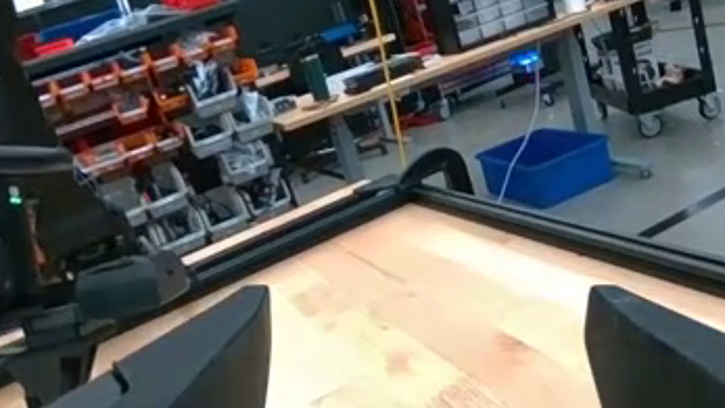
<question>Give me the range from the camera to pixel (479, 178). Measure in metres.</question>
<answer>3.37 m</answer>
<question>Estimate depth: pixel (663, 139). Measure in metres.</question>
<answer>3.20 m</answer>
<question>How far does pixel (258, 3) lie from the point of view of this shot, in metres?</question>
<answer>4.59 m</answer>
